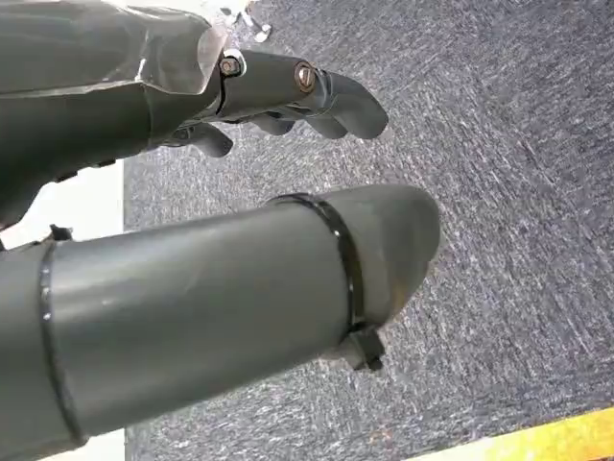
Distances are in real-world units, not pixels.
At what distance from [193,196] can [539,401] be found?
77.1 cm

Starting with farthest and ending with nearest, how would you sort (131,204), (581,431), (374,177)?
1. (131,204)
2. (374,177)
3. (581,431)

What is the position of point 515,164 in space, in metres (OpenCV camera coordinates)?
(0.268, -0.085, 0.543)

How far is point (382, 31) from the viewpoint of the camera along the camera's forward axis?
74.2 cm

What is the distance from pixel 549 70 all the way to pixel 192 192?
730 millimetres

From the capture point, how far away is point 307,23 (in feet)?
2.864

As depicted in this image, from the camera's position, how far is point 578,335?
0.459m

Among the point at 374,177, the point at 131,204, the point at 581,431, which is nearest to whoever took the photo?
the point at 581,431

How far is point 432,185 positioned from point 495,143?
0.323 ft

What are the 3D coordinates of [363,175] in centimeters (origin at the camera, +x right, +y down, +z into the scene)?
(9.2, -9.2, 69.1)

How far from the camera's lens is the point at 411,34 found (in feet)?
2.294

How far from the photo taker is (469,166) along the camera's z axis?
58.2cm

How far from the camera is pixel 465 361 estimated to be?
52.3 cm

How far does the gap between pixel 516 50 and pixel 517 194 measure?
0.686 feet

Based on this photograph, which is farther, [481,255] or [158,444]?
[158,444]

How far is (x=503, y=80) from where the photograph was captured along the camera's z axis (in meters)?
0.582

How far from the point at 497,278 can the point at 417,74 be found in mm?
349

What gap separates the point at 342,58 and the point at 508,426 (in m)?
0.651

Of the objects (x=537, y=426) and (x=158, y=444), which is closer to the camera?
(x=537, y=426)

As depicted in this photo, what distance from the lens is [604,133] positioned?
49.0 cm

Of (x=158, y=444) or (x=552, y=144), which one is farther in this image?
(x=158, y=444)

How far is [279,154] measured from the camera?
0.822m

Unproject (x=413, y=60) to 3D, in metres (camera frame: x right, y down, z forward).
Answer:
(0.173, -0.280, 0.684)
